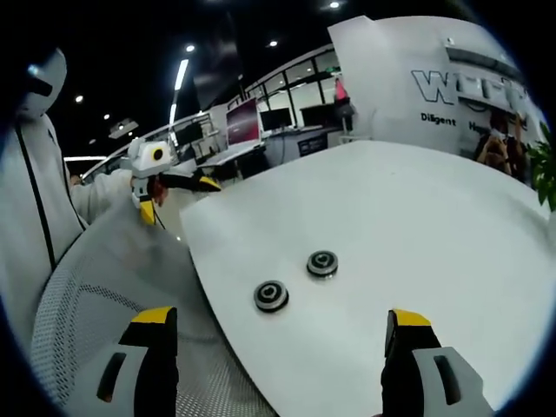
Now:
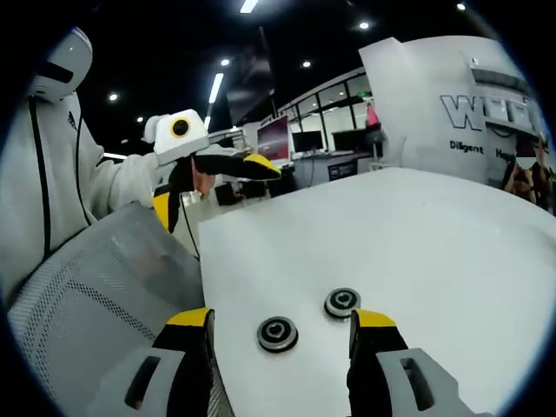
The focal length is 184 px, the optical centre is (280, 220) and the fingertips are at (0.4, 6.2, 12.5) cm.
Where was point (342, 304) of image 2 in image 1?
[322, 264]
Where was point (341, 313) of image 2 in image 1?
[322, 271]
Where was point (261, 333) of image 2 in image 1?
[257, 296]
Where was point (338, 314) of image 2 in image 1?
[319, 272]
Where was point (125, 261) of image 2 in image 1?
[121, 257]
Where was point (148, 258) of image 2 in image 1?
[140, 250]
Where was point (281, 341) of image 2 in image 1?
[274, 300]
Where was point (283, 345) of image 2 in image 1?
[277, 304]
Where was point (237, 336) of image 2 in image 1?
[235, 303]
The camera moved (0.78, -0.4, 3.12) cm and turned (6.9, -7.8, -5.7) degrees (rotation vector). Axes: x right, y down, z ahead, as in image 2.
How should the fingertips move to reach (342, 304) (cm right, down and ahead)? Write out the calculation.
Same point in image 1: (322, 264)
Lens distortion: too large to triangulate
Depth ≈ 17.9 cm
Right of the camera ≈ 6.9 cm
Down from the camera ≈ 9.2 cm
Offset = (right, down, depth) - fingertips = (6.9, 9.2, 17.9) - (0.4, 6.2, 12.5) = (6.5, 3.0, 5.4) cm
Between the fingers? no
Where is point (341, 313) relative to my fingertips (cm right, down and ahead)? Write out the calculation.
Same point in image 1: (322, 271)
Lens distortion: too large to triangulate
Depth ≈ 17.3 cm
Right of the camera ≈ 6.7 cm
Down from the camera ≈ 10.0 cm
Offset = (right, down, depth) - fingertips = (6.7, 10.0, 17.3) - (0.4, 6.2, 12.5) = (6.3, 3.8, 4.8) cm
Between the fingers? no
